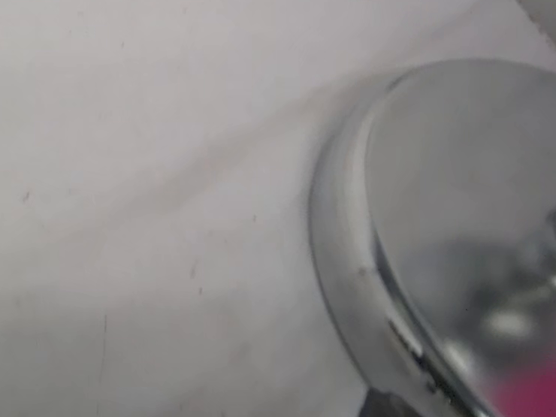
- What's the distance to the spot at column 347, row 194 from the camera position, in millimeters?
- 199 millimeters
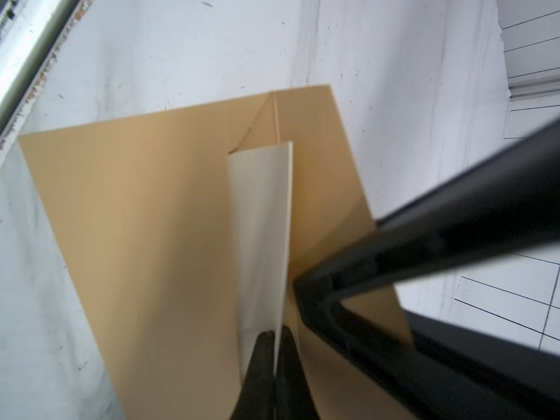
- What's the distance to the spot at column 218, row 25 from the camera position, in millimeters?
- 136 millimeters
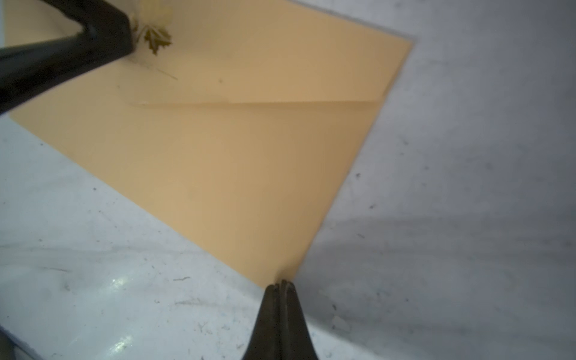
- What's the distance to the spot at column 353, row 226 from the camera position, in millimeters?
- 84 millimeters
